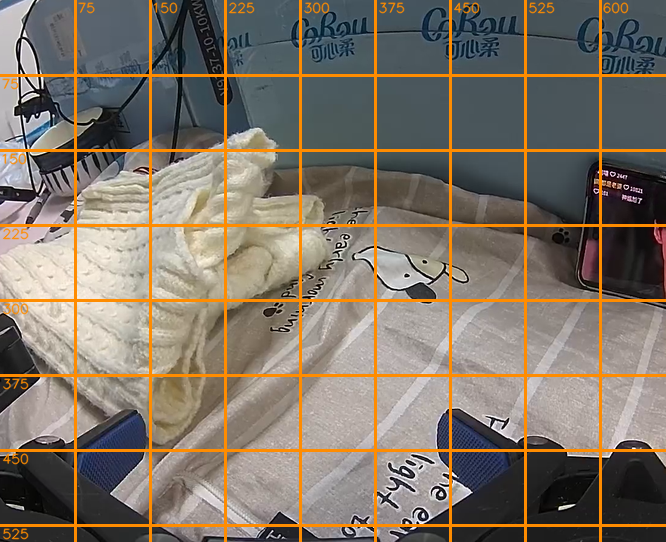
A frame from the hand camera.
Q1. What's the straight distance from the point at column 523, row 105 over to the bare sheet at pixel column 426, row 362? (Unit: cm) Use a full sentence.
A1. The straight-line distance between the point at column 523, row 105 and the bare sheet at pixel column 426, row 362 is 15 cm.

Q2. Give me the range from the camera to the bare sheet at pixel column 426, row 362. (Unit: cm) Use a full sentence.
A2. The bare sheet at pixel column 426, row 362 appears at a camera distance of 21 cm.

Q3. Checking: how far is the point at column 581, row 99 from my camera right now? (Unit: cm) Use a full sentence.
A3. The estimated depth of the point at column 581, row 99 from the camera is 21 cm.

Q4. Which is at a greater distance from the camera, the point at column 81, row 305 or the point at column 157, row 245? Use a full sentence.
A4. Checking the point at column 81, row 305 against the point at column 157, row 245, the farther from the camera turns out to be the point at column 81, row 305.

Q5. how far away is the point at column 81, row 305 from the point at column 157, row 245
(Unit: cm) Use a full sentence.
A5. The point at column 157, row 245 and the point at column 81, row 305 sit about 8 cm from each other.

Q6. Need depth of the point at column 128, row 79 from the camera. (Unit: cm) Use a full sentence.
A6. Seen from the camera, the point at column 128, row 79 lies at a depth of 42 cm.

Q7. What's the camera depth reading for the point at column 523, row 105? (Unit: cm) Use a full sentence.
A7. The point at column 523, row 105 has a depth from the camera of 23 cm.

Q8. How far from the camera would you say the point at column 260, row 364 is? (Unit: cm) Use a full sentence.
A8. The point at column 260, row 364 has a depth from the camera of 22 cm.

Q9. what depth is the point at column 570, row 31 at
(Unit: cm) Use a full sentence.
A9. In camera coordinates, the point at column 570, row 31 has a depth of 19 cm.

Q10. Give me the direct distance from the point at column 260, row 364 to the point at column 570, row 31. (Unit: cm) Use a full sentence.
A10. The point at column 260, row 364 and the point at column 570, row 31 sit about 24 cm from each other.

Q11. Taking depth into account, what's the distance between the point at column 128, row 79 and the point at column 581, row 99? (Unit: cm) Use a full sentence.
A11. From the point at column 128, row 79 to the point at column 581, row 99 it is 43 cm.

